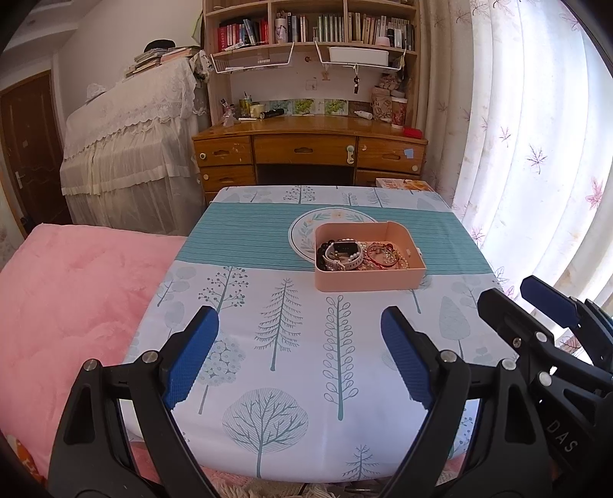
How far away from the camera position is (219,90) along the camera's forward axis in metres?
1.210

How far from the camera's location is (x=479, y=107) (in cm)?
53.5

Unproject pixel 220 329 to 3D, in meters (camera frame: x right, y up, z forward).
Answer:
(-0.118, -0.131, 0.317)

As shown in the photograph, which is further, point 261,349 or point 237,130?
point 237,130

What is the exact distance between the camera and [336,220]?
529 mm

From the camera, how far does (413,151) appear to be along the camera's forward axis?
0.975 metres

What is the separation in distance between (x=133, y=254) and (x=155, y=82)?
1.107 meters

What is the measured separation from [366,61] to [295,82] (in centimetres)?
54.7

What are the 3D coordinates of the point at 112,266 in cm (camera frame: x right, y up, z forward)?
(-63.0, -8.7, 59.8)

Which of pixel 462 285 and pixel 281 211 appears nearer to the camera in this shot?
pixel 462 285

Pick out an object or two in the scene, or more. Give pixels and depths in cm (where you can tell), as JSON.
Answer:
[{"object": "white-strapped watch", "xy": [346, 254], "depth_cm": 41.4}, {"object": "pink blanket", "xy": [77, 306]}, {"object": "round floral plate", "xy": [302, 234], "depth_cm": 49.2}, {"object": "small table", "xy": [291, 344], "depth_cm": 29.8}, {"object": "bookshelf", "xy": [310, 27]}, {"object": "red bangle", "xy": [381, 256]}]

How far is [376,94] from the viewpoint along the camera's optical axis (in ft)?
3.921

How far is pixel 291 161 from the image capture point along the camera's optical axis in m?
1.109

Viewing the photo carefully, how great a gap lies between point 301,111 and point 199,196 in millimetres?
879

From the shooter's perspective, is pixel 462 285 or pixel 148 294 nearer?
pixel 462 285

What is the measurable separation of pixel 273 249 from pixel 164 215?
1.166 metres

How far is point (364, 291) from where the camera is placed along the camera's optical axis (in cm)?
36.6

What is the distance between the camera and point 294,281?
0.389 metres
